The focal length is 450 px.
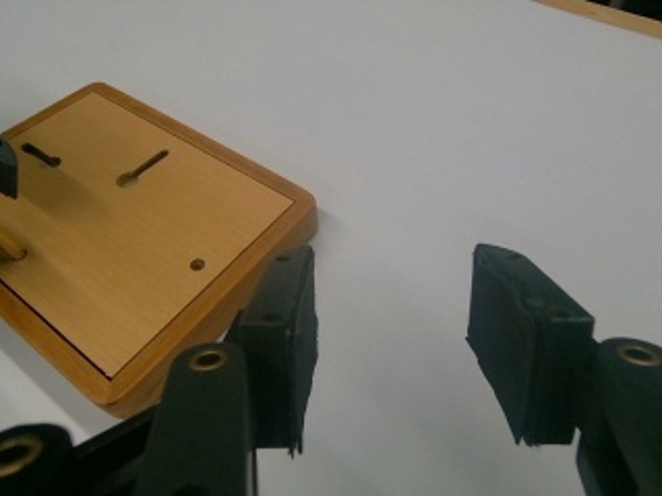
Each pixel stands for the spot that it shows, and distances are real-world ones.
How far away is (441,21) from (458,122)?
0.389 ft

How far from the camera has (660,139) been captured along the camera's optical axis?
255mm

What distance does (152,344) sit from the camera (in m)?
0.171

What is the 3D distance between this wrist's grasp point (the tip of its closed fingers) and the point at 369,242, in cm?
11.8

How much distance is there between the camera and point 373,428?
17.8 cm

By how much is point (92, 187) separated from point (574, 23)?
347 mm

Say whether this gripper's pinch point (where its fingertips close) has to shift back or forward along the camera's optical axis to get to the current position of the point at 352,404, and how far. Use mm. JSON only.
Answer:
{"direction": "forward", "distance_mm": 72}

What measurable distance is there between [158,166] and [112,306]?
0.258 feet

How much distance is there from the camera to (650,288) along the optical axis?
20.3cm

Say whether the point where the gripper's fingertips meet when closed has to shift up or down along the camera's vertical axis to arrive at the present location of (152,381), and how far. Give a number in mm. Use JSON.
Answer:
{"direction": "down", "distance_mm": 42}

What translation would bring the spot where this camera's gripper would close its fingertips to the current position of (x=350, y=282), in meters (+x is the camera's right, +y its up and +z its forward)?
(-0.005, -0.010, 0.105)

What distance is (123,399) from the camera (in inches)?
6.33

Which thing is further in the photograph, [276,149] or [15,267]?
[276,149]

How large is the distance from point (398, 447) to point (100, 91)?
0.823 feet

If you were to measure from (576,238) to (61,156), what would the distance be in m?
0.267

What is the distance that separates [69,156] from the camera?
0.235 meters

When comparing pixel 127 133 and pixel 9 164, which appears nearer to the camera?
pixel 9 164

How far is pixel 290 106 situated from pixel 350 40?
0.088 metres

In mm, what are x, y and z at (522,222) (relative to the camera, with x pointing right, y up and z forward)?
(102, 14, 233)

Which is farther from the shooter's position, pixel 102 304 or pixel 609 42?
pixel 609 42

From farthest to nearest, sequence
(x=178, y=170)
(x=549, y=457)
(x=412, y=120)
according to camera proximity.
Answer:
(x=412, y=120), (x=178, y=170), (x=549, y=457)

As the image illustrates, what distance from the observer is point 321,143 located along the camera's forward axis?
27.2 centimetres

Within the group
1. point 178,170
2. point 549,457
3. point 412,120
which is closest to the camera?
point 549,457

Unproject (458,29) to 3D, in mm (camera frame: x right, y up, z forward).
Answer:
(97, 166, 336)

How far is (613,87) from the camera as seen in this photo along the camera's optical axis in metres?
0.283

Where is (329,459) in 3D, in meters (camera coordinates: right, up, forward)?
(0.000, -0.081, 0.172)

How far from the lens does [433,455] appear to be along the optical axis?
171 mm
